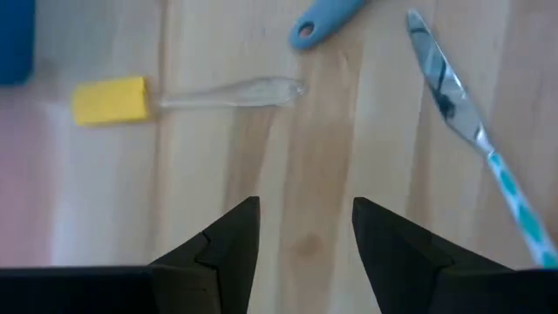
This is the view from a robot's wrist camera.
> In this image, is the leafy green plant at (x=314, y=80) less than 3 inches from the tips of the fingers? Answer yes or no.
I can't spot any leafy green plant.
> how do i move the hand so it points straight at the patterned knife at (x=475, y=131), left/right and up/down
4.8 inches to the right, then 0.3 inches up
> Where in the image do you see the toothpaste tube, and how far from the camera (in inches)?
This image doesn't seem to have a toothpaste tube in it.
